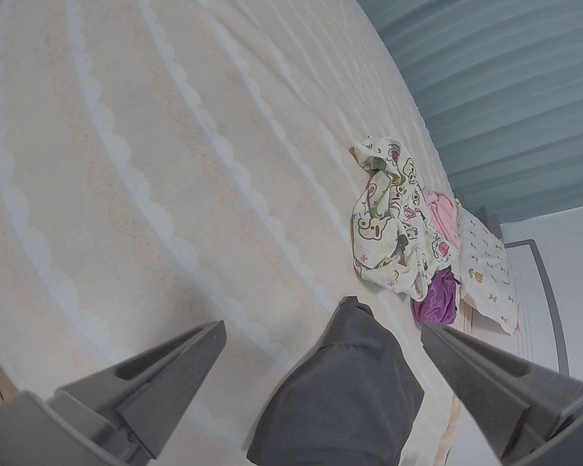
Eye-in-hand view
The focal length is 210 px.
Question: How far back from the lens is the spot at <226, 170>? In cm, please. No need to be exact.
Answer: About 18 centimeters from the camera.

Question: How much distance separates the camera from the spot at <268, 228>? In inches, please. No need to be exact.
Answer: I'd estimate 8 inches.

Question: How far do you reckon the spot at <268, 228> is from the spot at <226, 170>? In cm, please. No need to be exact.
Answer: Somewhere around 6 centimeters.

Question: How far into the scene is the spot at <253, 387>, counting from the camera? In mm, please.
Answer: That's 153 millimeters.

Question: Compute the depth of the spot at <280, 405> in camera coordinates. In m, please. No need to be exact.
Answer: Roughly 0.15 meters.

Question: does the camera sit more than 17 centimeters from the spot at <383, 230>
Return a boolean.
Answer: True

